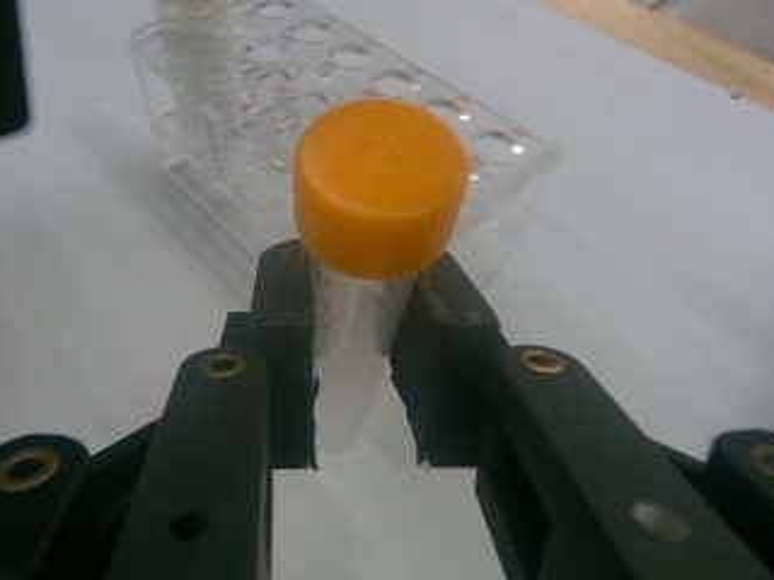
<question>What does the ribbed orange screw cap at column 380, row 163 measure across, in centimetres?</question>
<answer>2.0 centimetres or so.</answer>
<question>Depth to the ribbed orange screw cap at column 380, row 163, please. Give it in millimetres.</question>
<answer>I'd estimate 63 millimetres.</answer>
